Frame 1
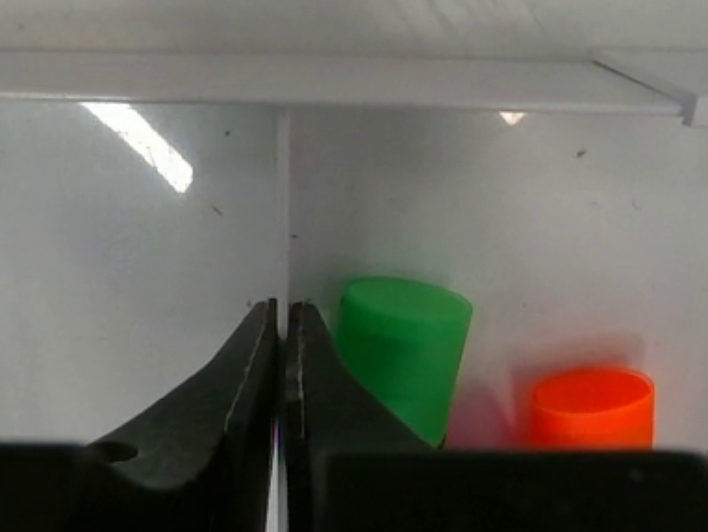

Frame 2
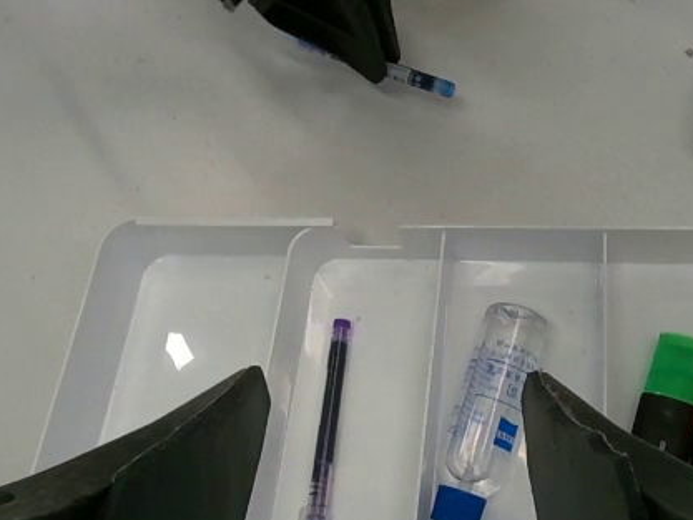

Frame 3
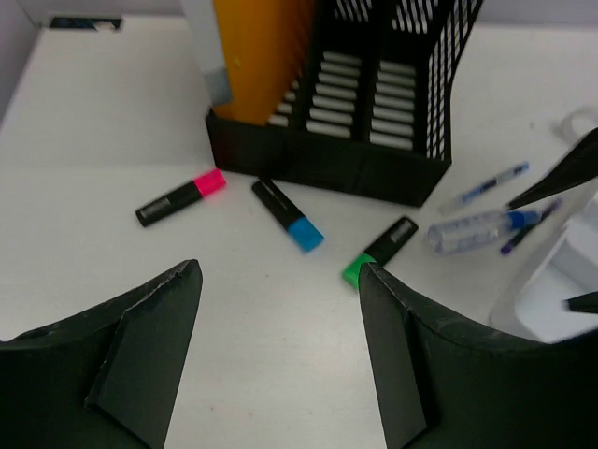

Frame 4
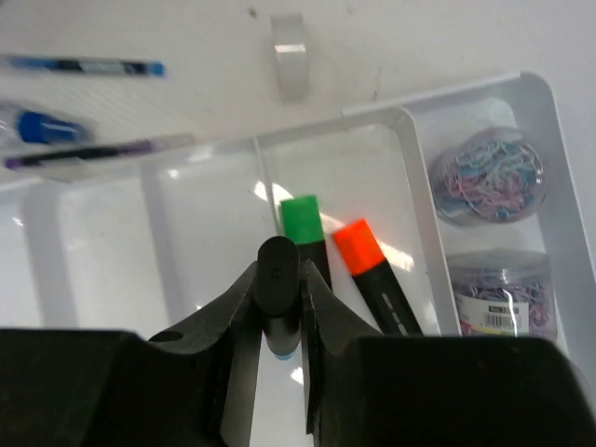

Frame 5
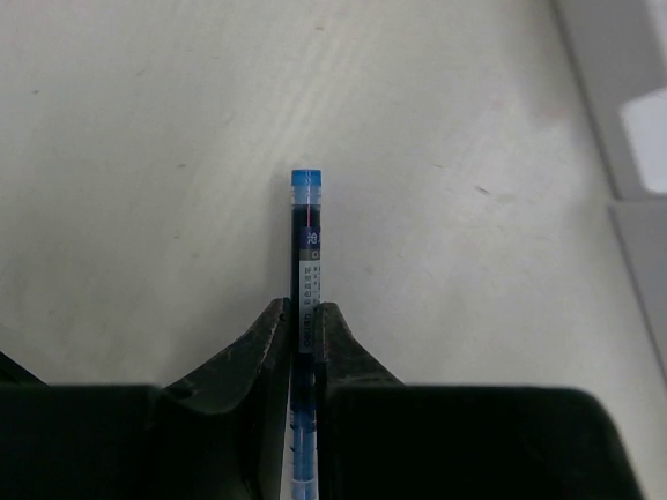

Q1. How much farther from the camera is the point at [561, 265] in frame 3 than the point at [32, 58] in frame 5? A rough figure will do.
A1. 278 millimetres

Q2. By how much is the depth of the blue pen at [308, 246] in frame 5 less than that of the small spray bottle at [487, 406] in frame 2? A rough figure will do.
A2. 146 millimetres

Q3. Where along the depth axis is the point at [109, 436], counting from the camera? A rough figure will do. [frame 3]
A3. 81 millimetres

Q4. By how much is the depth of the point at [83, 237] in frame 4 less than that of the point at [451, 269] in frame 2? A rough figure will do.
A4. 85 millimetres

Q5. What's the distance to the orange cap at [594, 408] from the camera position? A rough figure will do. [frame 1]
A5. 154 millimetres

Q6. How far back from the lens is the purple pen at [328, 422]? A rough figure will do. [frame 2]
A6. 330 millimetres

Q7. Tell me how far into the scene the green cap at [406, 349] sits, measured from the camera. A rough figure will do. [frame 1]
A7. 141 millimetres

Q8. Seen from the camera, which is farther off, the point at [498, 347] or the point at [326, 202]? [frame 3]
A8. the point at [326, 202]

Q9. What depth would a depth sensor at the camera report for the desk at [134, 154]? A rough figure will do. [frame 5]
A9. 152 millimetres

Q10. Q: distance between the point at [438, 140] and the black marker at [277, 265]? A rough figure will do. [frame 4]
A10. 204 millimetres

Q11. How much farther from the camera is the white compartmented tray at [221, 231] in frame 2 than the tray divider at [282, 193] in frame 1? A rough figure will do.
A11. 234 millimetres

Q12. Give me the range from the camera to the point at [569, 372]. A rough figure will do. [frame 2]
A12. 312 millimetres

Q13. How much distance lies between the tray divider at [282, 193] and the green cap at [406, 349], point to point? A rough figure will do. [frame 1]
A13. 39 millimetres

